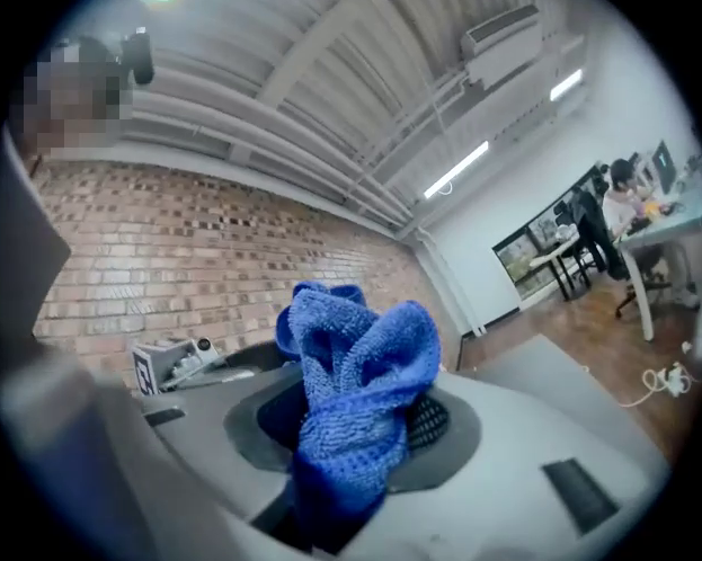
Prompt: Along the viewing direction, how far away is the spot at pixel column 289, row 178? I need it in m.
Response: approx. 1.580 m

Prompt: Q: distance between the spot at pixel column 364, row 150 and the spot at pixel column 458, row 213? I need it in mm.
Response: approx. 2388 mm

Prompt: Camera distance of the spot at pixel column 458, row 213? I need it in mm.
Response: approx. 3009 mm

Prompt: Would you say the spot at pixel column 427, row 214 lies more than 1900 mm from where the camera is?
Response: yes

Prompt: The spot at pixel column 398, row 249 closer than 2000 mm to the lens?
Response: no

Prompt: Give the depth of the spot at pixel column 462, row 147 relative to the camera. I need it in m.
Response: approx. 2.060 m

